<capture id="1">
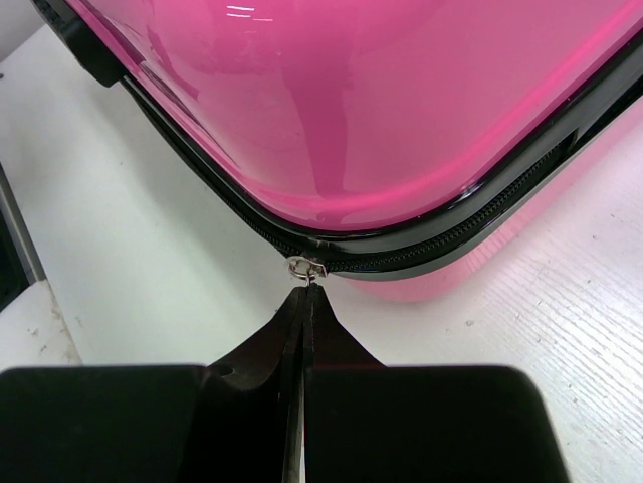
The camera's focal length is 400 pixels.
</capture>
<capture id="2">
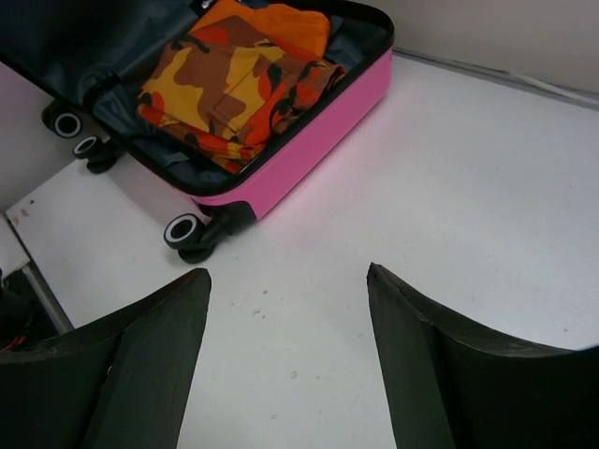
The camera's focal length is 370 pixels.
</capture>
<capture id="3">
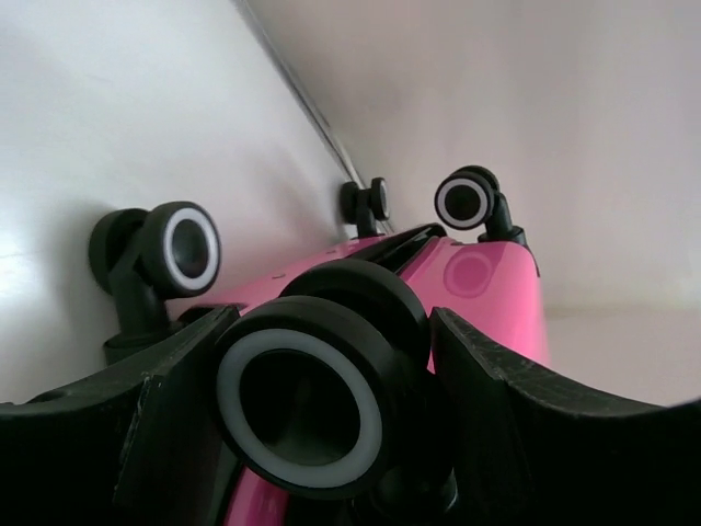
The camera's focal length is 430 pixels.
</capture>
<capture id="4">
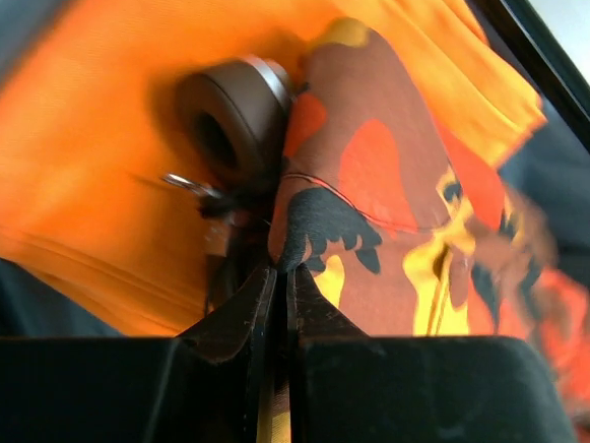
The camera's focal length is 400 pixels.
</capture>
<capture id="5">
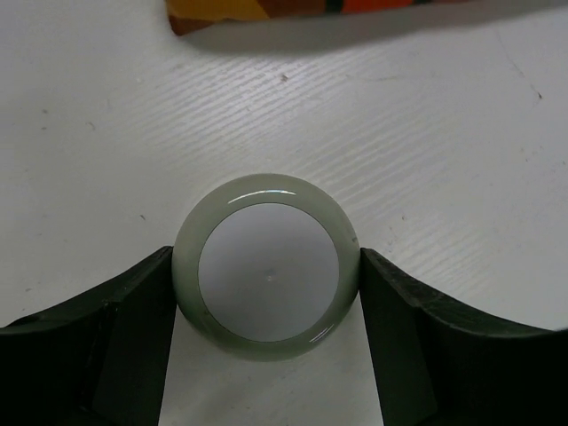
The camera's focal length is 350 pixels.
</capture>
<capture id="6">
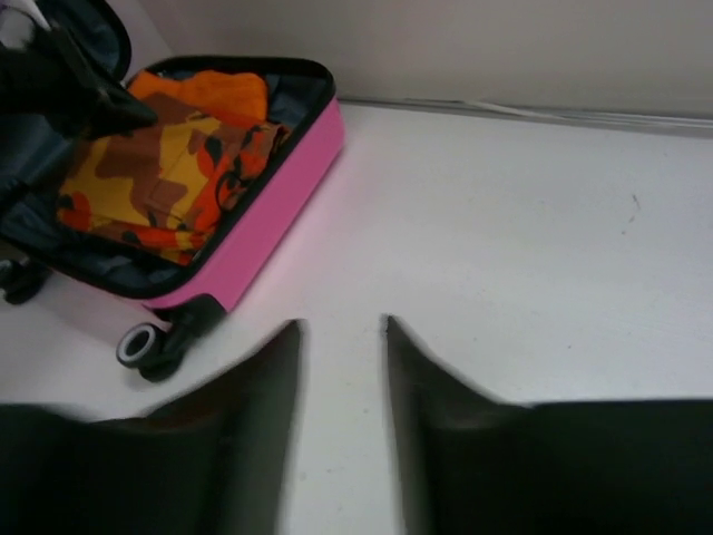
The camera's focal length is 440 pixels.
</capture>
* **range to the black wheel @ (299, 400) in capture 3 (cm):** 10.1
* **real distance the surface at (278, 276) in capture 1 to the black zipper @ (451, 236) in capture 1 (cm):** 17.3
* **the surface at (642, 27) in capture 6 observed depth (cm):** 50.0
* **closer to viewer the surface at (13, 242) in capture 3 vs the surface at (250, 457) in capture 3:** surface at (250, 457) in capture 3
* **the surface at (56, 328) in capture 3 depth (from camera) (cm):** 21.8
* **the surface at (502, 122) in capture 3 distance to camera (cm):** 48.9
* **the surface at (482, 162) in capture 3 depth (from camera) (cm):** 55.6
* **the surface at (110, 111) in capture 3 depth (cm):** 25.4
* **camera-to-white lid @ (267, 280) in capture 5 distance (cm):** 11.8
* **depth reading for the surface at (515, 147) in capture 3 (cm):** 52.2
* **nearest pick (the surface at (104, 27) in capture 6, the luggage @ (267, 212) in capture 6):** luggage @ (267, 212) in capture 6
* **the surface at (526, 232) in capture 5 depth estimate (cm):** 17.0
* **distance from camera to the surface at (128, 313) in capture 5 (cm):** 9.1
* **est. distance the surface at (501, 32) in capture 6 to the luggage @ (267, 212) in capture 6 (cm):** 38.9
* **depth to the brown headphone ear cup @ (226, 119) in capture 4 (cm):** 19.3
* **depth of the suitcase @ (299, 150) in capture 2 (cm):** 48.6
